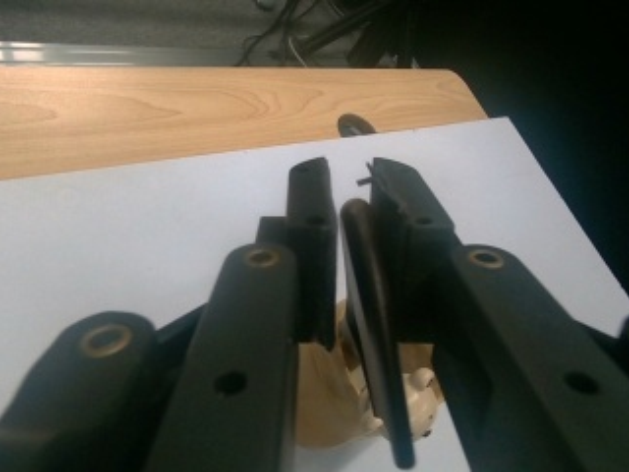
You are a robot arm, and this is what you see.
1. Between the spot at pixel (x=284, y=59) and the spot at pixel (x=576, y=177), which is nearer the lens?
The spot at pixel (x=576, y=177) is closer to the camera.
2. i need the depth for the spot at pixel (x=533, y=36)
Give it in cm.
113.8 centimeters, roughly.
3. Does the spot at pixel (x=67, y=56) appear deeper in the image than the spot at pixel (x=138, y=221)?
yes
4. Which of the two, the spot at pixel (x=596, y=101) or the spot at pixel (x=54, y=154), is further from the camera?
The spot at pixel (x=596, y=101) is more distant.
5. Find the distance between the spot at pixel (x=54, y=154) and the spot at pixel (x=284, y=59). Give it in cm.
About 127.4 centimeters apart.
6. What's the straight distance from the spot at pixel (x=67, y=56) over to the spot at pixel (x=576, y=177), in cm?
I'd say 132.1 centimeters.
